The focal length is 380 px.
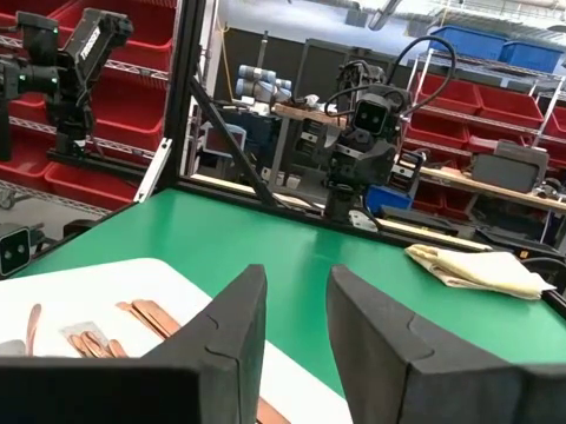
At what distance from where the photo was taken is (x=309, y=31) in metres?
4.494

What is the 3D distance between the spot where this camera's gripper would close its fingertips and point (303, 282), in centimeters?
43.2

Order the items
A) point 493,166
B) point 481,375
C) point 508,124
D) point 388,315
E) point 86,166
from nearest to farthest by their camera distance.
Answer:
point 481,375, point 388,315, point 86,166, point 493,166, point 508,124

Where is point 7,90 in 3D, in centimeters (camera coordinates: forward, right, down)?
(55.0, -42.2, -18.7)

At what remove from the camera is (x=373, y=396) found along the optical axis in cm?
7.4

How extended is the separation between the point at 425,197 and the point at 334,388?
3518 millimetres

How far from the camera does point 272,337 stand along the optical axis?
39.6cm

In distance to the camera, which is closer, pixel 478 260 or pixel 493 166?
pixel 478 260

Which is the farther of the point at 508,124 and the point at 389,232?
the point at 508,124

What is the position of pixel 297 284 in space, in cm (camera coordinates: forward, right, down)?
(52.6, 1.9, 9.9)

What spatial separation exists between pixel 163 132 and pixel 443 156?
3190mm

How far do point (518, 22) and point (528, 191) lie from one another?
4.956 ft

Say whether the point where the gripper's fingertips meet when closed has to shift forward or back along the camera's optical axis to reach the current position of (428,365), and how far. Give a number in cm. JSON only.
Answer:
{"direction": "back", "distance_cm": 5.1}

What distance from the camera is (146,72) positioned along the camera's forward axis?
163.1 centimetres

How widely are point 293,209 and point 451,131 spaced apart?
316.2 cm

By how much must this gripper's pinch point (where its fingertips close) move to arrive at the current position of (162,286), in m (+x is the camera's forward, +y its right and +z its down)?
(0.266, -0.125, 0.056)

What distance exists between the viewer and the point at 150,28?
166.2 centimetres

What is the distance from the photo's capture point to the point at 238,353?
0.060 meters

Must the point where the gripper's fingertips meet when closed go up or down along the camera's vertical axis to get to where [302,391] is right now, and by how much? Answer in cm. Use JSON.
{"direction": "down", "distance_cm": 11.2}

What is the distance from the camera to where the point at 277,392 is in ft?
0.942

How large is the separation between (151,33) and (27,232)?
154.4 centimetres

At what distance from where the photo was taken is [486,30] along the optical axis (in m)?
3.443

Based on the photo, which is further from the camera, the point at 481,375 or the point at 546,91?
the point at 546,91

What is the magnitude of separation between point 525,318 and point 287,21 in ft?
15.022

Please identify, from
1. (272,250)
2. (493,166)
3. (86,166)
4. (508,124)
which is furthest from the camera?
(508,124)

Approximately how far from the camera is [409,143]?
3.518 metres

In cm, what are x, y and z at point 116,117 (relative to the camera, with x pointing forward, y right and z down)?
(170.0, -77.0, -43.7)
